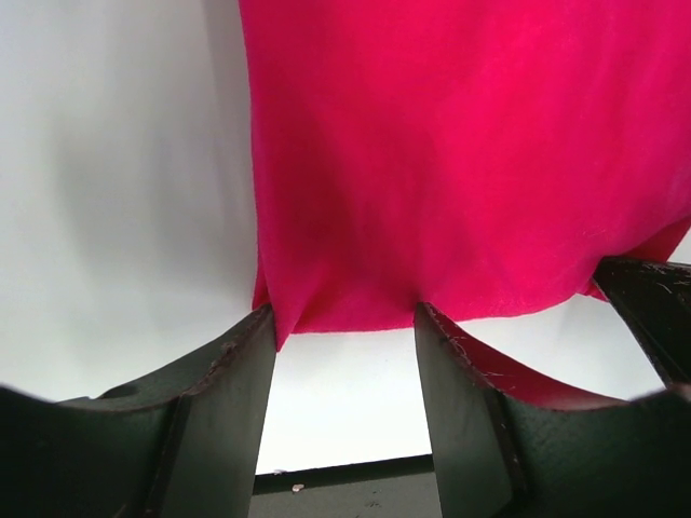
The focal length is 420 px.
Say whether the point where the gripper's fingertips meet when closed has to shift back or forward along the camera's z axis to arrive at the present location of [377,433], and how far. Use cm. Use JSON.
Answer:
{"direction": "forward", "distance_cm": 4.9}

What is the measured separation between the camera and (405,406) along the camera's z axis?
19.7cm

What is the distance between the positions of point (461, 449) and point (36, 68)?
5.60 inches

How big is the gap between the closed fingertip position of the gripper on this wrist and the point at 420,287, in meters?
0.031

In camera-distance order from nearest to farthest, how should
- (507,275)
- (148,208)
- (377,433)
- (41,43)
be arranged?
(41,43), (148,208), (507,275), (377,433)

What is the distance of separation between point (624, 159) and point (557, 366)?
115 millimetres

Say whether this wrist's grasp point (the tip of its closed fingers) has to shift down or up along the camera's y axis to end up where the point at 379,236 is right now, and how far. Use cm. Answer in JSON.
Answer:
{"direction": "up", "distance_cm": 2.6}

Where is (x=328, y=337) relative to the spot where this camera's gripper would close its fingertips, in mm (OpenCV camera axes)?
(-6, 12, 21)

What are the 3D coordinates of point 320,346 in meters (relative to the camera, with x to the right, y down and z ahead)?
(-0.012, 0.034, 0.171)

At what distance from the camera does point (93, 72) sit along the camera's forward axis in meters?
0.115

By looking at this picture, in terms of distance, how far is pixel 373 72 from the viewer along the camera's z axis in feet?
0.393

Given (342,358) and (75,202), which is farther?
(342,358)

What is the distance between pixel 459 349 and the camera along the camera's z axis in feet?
0.330

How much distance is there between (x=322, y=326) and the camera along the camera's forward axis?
0.157m

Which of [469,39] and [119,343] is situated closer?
[469,39]

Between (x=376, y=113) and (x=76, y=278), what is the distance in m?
0.107

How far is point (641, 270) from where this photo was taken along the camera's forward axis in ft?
0.584

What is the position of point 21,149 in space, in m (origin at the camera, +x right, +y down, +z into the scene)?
(-0.091, -0.031, 0.116)

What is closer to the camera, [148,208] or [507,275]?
[148,208]

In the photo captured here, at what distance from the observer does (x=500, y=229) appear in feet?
0.513

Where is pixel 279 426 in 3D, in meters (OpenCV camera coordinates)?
(-0.030, 0.070, 0.178)

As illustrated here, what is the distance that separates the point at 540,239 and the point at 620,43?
69 millimetres

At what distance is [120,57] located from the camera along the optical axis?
11.6 cm

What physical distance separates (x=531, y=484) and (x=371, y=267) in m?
0.095

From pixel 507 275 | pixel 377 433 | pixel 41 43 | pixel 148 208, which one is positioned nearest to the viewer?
pixel 41 43

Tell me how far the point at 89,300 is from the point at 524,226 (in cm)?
15.5

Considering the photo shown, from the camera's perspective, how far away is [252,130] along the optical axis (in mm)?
120
